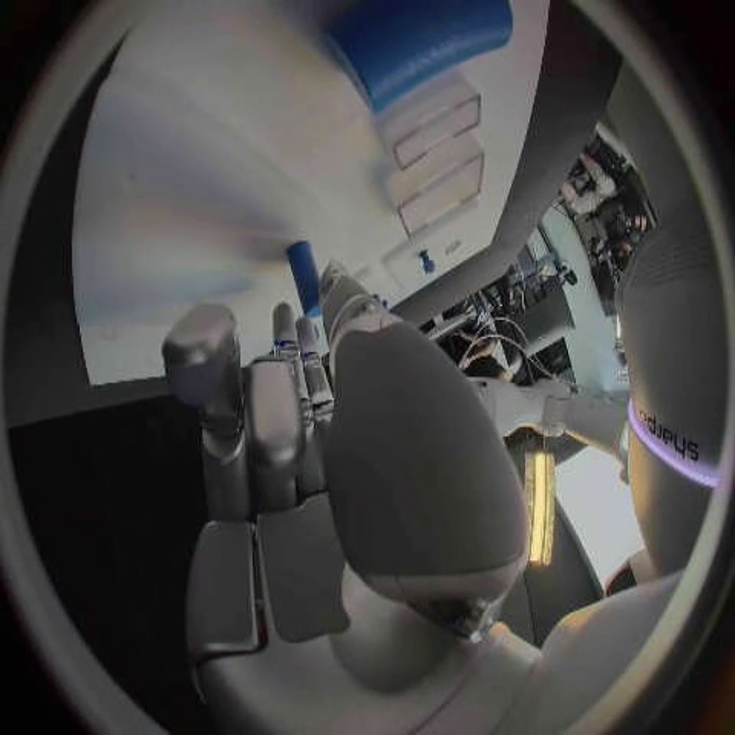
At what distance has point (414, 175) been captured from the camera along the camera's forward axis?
0.10m

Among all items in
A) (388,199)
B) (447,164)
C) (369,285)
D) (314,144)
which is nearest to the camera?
(314,144)

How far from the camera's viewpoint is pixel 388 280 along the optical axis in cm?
24.9

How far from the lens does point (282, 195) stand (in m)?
0.09

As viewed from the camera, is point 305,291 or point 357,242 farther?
point 357,242

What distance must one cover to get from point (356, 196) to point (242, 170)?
7.2 cm

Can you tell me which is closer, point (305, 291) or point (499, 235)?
point (305, 291)

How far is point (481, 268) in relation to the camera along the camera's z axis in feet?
1.35

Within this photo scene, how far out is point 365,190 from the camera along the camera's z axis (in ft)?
0.38

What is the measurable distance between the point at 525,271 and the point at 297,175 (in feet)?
5.43

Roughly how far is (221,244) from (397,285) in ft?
0.75

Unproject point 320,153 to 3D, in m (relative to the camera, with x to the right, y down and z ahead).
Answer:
(-0.021, -0.085, 0.081)

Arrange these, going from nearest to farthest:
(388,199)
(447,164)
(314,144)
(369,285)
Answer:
(314,144)
(447,164)
(388,199)
(369,285)

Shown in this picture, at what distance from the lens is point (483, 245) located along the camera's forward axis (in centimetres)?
27.8

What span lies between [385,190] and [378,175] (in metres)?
0.01

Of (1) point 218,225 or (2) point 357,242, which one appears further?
(2) point 357,242

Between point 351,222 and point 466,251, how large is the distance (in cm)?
22.1

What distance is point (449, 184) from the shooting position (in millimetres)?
113

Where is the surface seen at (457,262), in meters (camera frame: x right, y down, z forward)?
(0.153, -0.135, 0.297)

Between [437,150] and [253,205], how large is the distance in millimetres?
105

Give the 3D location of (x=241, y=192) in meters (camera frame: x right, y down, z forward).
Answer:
(-0.059, -0.068, 0.076)

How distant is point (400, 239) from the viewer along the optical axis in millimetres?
183

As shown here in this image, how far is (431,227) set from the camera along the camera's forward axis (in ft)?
0.57
